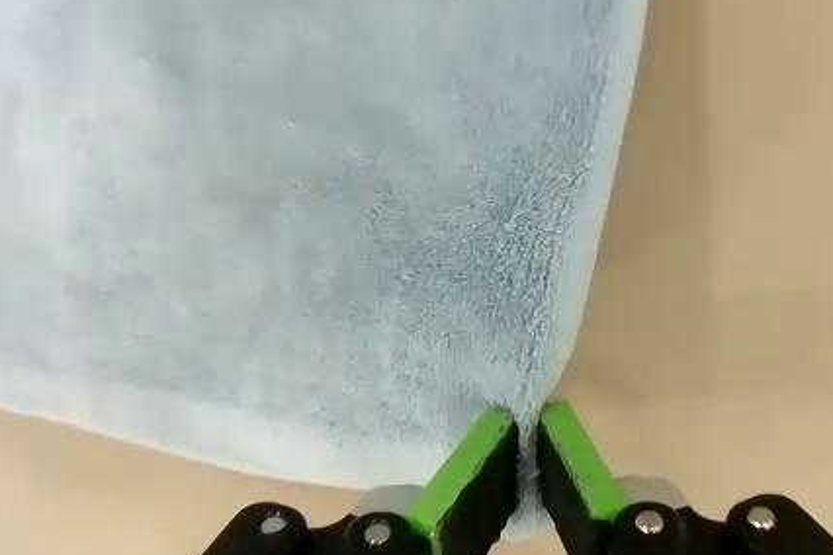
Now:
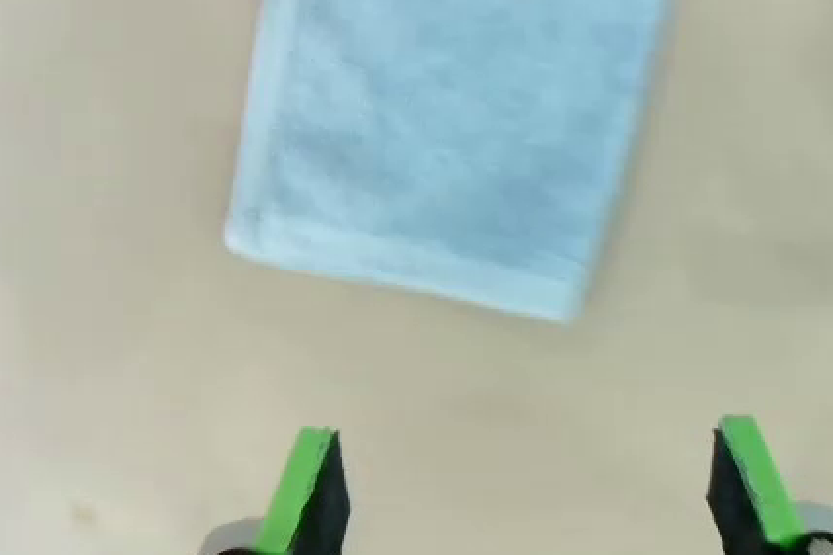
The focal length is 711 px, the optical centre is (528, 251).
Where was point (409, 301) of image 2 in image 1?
[19, 421]
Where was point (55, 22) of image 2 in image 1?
out of view
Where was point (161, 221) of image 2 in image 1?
out of view
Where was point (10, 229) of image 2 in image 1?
out of view
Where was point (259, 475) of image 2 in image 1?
out of view
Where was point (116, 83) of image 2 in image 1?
out of view
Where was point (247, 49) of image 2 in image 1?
out of view
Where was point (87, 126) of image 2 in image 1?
out of view
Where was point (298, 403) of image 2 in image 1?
out of view
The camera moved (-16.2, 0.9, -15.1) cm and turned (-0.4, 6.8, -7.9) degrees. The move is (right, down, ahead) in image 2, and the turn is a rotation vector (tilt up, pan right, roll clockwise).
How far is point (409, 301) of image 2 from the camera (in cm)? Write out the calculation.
Same point in image 1: (19, 421)
Lens distortion: too large to triangulate
Depth: about 33.8 cm
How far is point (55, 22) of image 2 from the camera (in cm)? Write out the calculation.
Same point in image 1: out of view, so can't triangulate
Depth: about 28.1 cm
